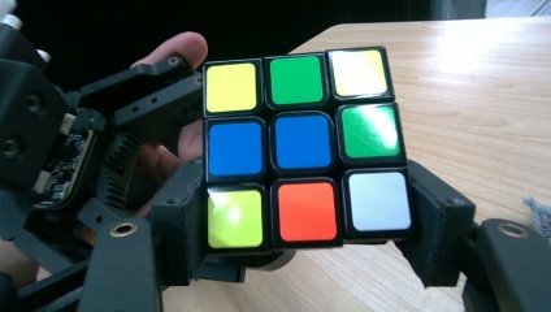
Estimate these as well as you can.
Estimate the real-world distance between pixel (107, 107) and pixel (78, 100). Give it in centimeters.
1.2 centimeters
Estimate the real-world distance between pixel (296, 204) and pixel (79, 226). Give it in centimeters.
10.4 centimeters
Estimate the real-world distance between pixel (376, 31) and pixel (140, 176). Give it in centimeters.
51.9 centimeters
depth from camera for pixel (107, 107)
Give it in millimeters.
140 millimeters
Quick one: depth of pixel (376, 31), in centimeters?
53.1 centimeters
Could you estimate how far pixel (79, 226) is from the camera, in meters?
0.120 meters
